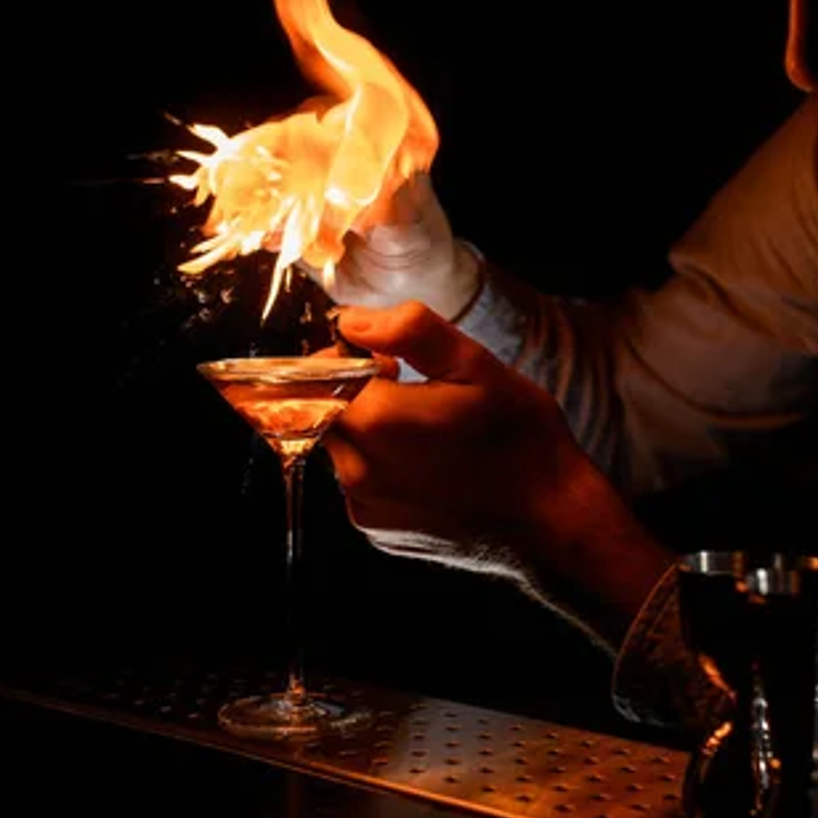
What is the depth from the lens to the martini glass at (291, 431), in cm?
106.9
